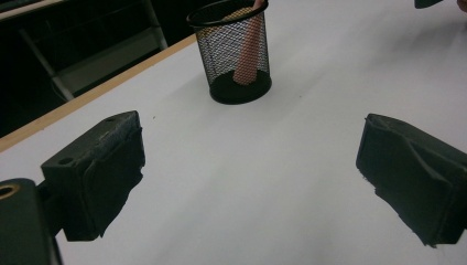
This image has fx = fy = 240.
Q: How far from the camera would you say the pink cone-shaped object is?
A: about 27.4 centimetres
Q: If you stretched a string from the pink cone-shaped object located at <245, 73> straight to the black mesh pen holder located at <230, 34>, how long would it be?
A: about 4.7 centimetres
